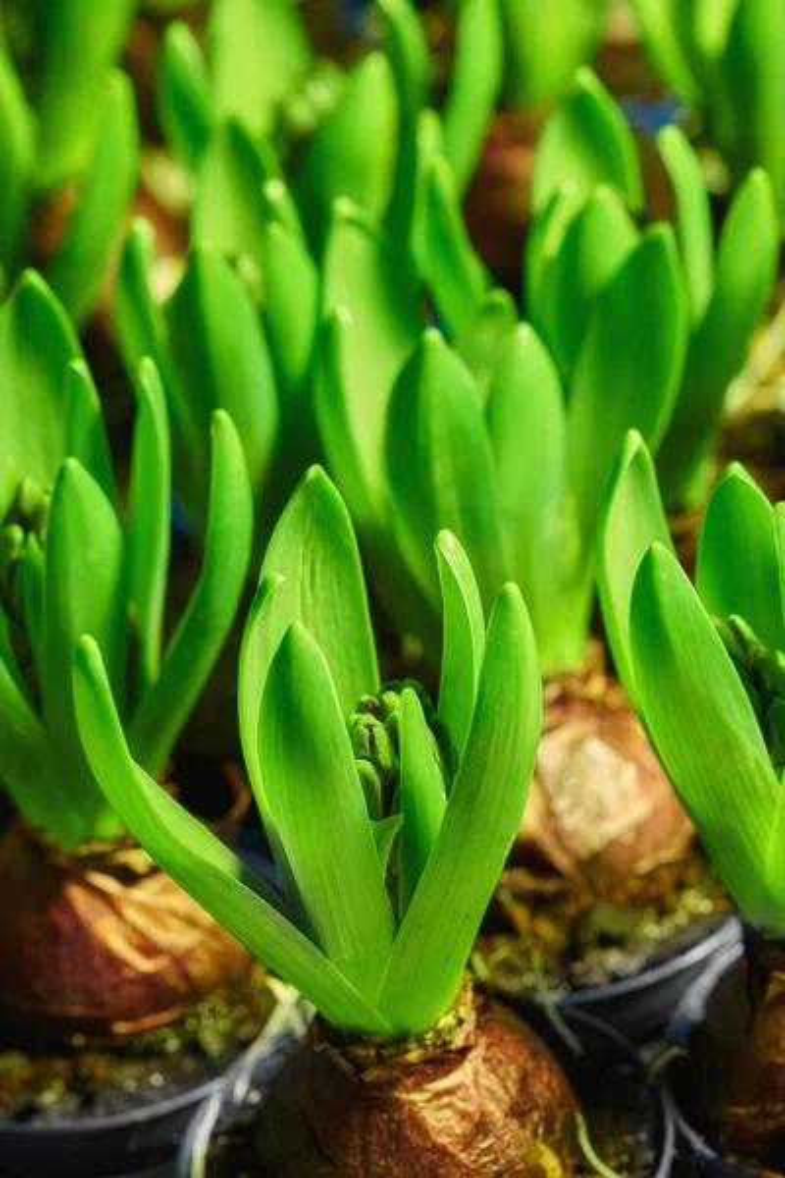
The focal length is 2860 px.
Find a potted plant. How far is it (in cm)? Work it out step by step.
Pixel: (536, 536)
Edges: (360, 218), (648, 1014)
Size in the image = sqrt((648 - 360)**2 + (1014 - 218)**2) = 846 px
True size ~ 19.0 cm
Depth = focal length * true size / size in the image = 2860 * 19.0 / 846 = 64.2 cm
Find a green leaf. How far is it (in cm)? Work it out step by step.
Pixel: (471, 829)
Edges: (413, 1029), (519, 593)
Size in the image = sqrt((519 - 413)**2 + (1029 - 593)**2) = 449 px
True size ~ 8.3 cm
Depth = focal length * true size / size in the image = 2860 * 8.3 / 449 = 52.9 cm
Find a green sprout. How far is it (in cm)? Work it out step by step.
Pixel: (346, 758)
Edges: (322, 472), (366, 1033)
Size in the image = sqrt((366 - 322)**2 + (1033 - 472)**2) = 563 px
True size ~ 10.6 cm
Depth = focal length * true size / size in the image = 2860 * 10.6 / 563 = 53.8 cm
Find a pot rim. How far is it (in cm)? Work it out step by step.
Pixel: (572, 1016)
Edges: (195, 1110), (658, 1090)
Size in the image = sqrt((658 - 195)**2 + (1110 - 1090)**2) = 463 px
True size ~ 9.7 cm
Depth = focal length * true size / size in the image = 2860 * 9.7 / 463 = 59.9 cm
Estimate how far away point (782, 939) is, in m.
0.56
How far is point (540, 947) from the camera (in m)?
0.65
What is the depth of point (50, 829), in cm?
63.2
